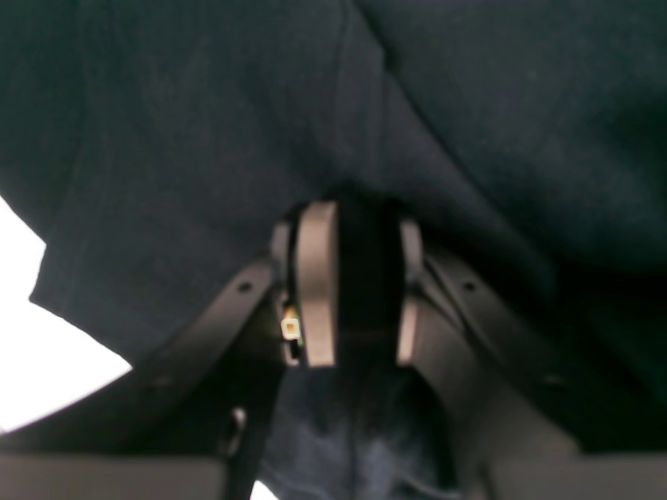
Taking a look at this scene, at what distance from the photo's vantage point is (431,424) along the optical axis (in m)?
0.11

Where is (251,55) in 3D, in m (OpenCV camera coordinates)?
(-0.024, -0.059, 0.117)

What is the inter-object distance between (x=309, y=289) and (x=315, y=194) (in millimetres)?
36

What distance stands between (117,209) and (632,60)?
16.3 centimetres

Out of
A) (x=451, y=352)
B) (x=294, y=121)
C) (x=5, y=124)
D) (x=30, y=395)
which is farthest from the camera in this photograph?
(x=30, y=395)

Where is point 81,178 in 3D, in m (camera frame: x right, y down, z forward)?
(-0.096, -0.027, 0.152)

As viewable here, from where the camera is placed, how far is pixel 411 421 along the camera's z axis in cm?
10.9

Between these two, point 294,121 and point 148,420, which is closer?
point 148,420

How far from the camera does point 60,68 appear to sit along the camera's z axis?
0.15 metres

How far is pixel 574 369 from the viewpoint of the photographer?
58mm

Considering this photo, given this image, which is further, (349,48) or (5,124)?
(5,124)

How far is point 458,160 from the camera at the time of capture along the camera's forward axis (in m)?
0.10

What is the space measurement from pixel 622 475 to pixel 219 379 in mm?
56

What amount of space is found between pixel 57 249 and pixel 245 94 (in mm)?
102

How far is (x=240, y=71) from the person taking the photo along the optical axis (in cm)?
12.0

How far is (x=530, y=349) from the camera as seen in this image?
6.3cm

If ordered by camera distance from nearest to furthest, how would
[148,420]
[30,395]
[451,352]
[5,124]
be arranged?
[148,420] < [451,352] < [5,124] < [30,395]

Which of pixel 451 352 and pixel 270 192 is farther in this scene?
pixel 270 192

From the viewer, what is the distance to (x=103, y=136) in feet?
0.48

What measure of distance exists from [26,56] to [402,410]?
191 millimetres

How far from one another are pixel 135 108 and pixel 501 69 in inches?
4.79

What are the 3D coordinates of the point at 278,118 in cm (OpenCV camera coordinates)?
(-1.7, -4.0, 11.7)

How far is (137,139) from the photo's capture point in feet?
0.46
